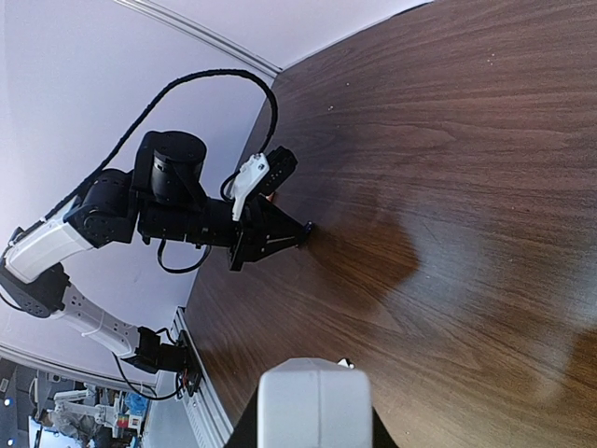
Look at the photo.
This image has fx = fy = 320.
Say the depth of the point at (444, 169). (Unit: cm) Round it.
Around 28 centimeters.
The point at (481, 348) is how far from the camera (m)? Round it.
Around 0.19 meters.
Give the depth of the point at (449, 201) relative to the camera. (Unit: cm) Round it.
Around 26 centimeters.
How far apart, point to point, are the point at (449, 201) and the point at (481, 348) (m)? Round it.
Around 0.13 meters.
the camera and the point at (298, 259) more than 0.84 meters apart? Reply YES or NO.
NO.
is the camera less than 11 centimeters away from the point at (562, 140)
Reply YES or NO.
NO.
